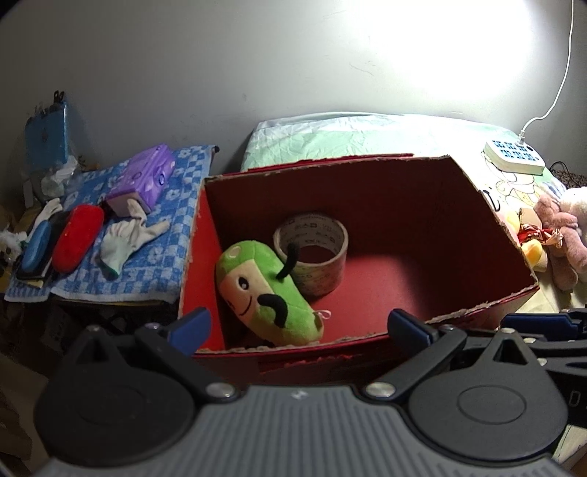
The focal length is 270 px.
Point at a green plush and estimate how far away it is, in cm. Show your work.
Position in the image: (253, 280)
Opposite edges: (235, 313), (294, 283)
Span in the image = √((294 − 235)² + (313 − 283)²) = 66 px
True span ≈ 6.8 cm
Distance from the camera = focal length × true span ÷ span in the image = 270 × 6.8 ÷ 66 = 27.8 cm
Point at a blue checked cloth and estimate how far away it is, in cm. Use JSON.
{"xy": [151, 274], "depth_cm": 40.7}
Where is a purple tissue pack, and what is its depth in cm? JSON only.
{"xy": [145, 176], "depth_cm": 48.9}
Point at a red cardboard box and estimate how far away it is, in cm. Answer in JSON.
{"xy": [431, 250], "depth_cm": 35.4}
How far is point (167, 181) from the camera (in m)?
0.578
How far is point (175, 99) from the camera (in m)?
0.703
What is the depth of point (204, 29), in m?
0.536
